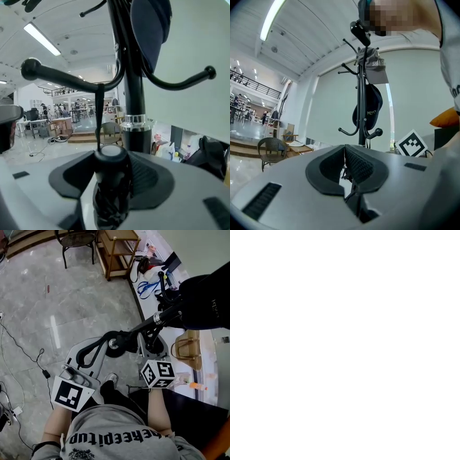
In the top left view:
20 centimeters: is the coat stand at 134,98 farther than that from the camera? no
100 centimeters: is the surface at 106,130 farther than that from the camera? yes
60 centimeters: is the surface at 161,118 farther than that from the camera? yes
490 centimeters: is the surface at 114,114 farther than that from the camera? no
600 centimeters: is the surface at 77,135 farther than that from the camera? no
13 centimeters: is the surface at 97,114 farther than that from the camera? no
